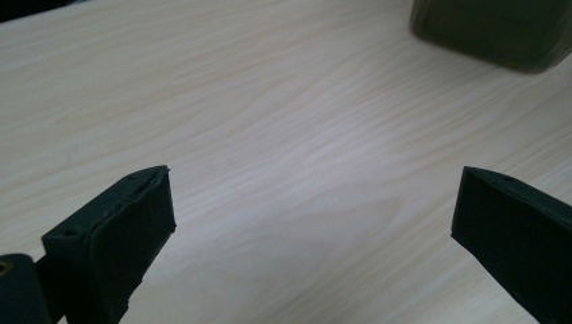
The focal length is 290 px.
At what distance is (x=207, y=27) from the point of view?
29.6cm

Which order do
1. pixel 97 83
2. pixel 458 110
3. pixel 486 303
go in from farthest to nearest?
pixel 97 83
pixel 458 110
pixel 486 303

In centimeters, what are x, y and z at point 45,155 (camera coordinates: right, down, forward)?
(-17.8, -0.5, 21.5)

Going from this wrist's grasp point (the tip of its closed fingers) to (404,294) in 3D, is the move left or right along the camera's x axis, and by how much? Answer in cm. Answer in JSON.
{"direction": "right", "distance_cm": 5.5}

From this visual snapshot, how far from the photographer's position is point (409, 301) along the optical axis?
158mm

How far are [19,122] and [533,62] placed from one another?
0.427 m

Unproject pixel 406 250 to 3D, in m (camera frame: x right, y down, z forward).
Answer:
(0.071, 0.052, 0.173)

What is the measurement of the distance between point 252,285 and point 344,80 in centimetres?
17.6

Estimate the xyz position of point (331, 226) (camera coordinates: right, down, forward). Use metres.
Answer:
(0.028, 0.039, 0.181)

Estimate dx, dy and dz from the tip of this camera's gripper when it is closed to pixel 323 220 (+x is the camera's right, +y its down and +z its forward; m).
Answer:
(0.014, 0.029, 0.070)

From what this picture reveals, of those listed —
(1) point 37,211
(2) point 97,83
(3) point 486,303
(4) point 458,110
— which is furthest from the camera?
(2) point 97,83

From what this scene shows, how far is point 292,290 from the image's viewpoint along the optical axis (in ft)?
0.533

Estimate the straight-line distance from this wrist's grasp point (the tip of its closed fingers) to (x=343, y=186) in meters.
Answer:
0.087

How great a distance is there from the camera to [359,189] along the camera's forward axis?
194 millimetres

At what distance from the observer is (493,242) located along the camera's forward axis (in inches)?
2.93

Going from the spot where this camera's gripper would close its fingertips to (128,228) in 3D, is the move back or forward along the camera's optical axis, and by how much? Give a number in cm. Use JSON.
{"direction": "back", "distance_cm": 4.6}

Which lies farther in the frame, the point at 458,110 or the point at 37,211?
the point at 458,110

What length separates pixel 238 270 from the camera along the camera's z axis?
16.8 cm

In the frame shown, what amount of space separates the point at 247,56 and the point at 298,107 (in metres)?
0.079

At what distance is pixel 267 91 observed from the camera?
0.803 feet

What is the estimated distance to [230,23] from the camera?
0.298m

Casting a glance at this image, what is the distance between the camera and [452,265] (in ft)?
0.550

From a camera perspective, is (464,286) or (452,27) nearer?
(464,286)

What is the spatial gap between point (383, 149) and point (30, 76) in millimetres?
316

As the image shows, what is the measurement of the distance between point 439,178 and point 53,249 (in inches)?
8.03

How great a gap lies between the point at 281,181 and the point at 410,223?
0.086m

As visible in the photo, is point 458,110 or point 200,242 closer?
point 200,242
